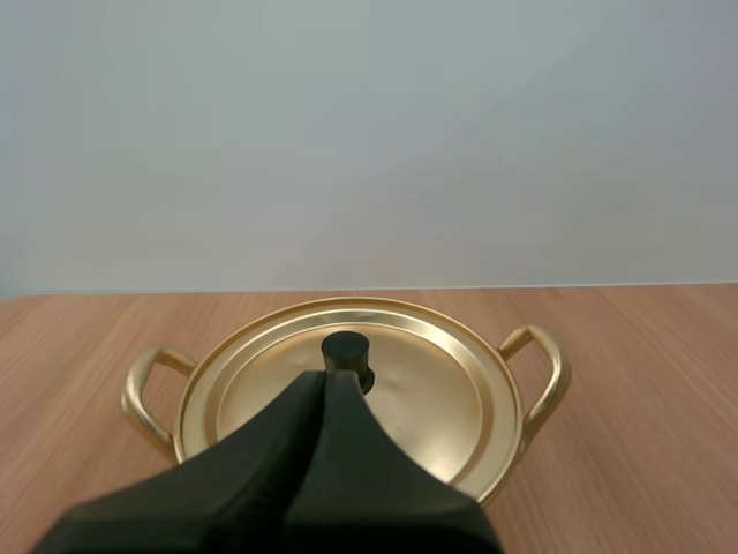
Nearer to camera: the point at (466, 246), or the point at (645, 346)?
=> The point at (645, 346)
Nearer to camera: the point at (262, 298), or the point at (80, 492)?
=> The point at (80, 492)
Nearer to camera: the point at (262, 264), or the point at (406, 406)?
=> The point at (406, 406)
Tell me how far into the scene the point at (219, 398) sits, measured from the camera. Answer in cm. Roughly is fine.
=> 23 centimeters
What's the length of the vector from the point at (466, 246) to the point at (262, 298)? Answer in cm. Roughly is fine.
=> 20 centimeters
